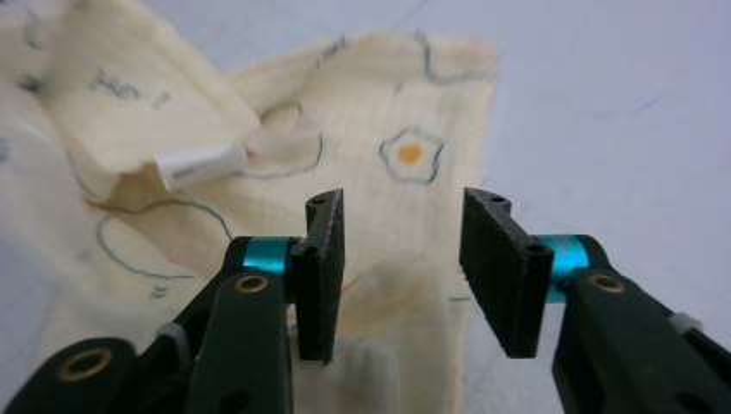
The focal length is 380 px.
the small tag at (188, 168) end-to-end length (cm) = 3.6
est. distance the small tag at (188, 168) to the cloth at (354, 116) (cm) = 8.3
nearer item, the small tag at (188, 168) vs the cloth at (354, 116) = small tag
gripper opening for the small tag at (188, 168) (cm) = 1.4
